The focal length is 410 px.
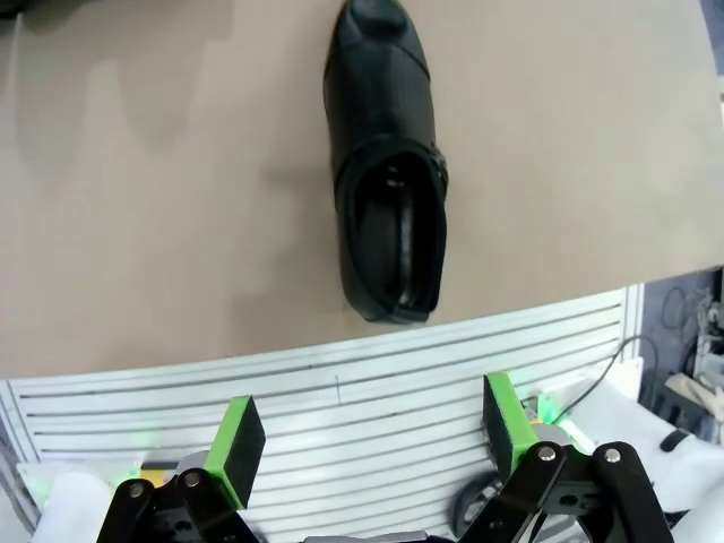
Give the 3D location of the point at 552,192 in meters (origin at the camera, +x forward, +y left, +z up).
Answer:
(0.374, -0.184, 0.086)

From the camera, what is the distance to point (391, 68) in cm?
27.0

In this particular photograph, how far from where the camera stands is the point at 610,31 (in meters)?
0.35

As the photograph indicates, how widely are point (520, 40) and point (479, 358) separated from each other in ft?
1.32

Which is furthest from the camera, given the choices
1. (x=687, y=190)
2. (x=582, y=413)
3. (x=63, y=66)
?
(x=582, y=413)

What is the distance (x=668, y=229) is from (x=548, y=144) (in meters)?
0.22

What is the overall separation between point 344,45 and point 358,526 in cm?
63.7

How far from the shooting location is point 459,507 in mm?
568

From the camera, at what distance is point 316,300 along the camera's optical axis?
0.34 metres

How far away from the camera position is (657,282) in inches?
60.46

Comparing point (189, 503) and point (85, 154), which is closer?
point (189, 503)

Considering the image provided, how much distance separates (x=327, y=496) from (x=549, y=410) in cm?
36.2

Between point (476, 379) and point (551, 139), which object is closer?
point (551, 139)

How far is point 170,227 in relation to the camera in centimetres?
30.7

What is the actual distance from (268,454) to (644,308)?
5.625 feet

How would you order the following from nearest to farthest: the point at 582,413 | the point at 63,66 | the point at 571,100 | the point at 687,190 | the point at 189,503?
the point at 189,503 → the point at 63,66 → the point at 571,100 → the point at 687,190 → the point at 582,413

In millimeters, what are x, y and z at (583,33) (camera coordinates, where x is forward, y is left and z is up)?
(349, -237, 269)

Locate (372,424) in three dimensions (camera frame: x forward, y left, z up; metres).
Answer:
(0.535, -0.008, -0.197)

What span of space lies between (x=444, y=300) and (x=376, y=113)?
18.2 centimetres

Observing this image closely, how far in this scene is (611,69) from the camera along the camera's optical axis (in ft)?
1.20

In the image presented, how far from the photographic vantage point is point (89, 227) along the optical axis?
29.0 cm

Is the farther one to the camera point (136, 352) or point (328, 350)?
point (328, 350)

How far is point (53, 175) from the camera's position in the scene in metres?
0.27
